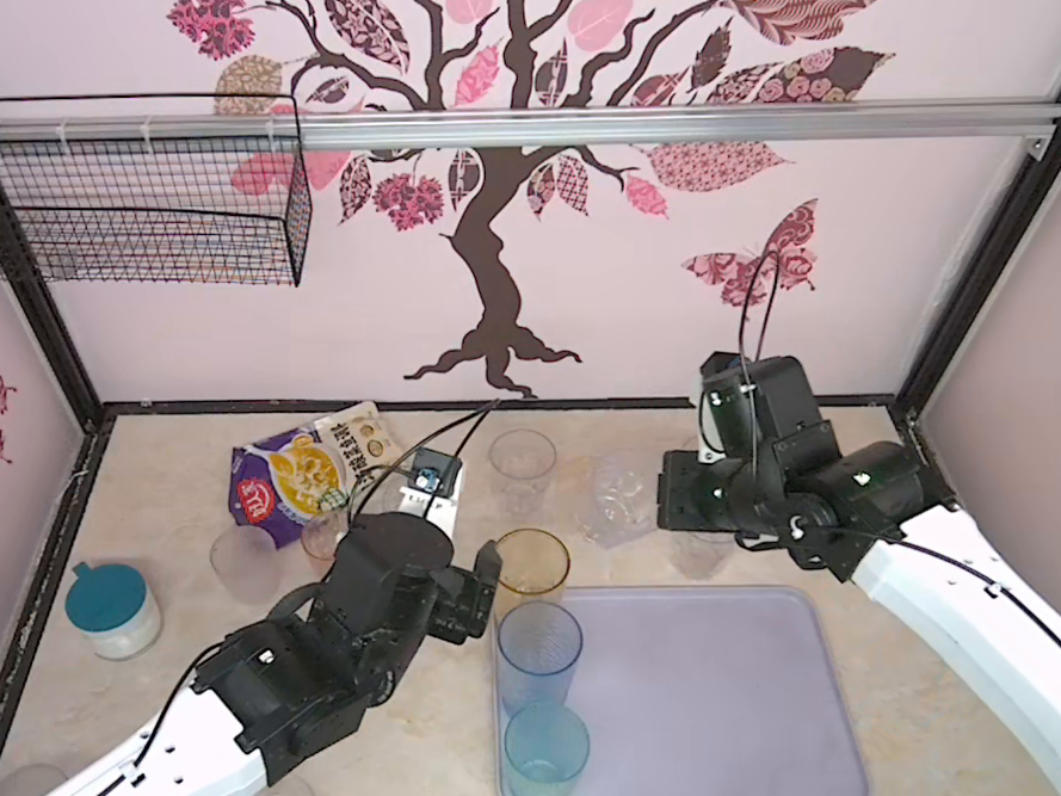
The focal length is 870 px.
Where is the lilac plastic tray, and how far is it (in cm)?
(719, 707), 92.5 cm
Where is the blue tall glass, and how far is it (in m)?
(540, 640), 0.901 m
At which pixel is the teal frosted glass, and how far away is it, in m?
(547, 747), 0.888 m
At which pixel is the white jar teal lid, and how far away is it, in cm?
(106, 602), 95.1 cm
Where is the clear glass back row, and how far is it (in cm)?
(523, 458), 113.7 cm
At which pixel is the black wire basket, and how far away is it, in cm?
(217, 208), 81.2 cm
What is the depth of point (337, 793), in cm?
89.2
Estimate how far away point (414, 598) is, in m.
0.53
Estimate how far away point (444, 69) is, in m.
0.91
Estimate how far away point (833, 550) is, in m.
0.54
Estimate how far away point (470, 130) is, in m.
0.94
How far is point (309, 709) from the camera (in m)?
0.49
